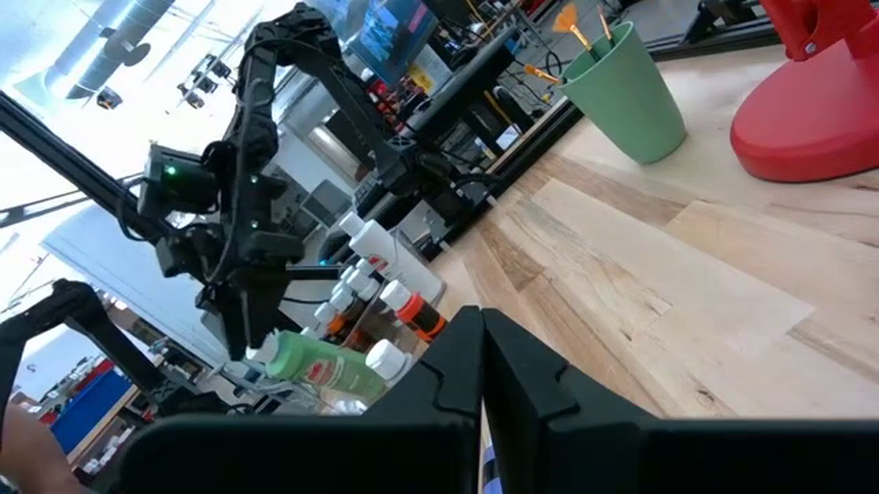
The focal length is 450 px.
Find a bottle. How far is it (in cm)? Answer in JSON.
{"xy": [374, 242], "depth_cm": 59.1}
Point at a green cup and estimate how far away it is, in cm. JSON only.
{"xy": [614, 88], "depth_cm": 41.0}
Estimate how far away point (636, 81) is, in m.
0.408
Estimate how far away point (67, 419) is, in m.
2.599
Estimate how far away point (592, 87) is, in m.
0.413
